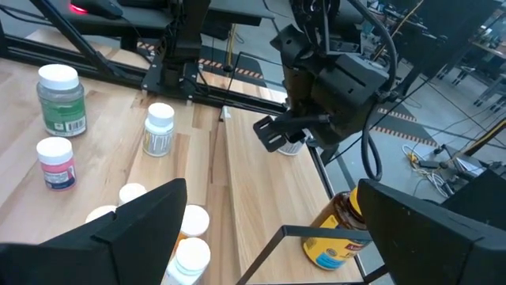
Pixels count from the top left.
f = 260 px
[request] In the camera image, which way should you move to go from the white bottle near (x=188, y=264) toward the white cap near (x=58, y=74), right or left?
[reply] Left.
[request] Is a right pan the correct fix for the white cap near (x=58, y=74) being off-centre?
[reply] No.
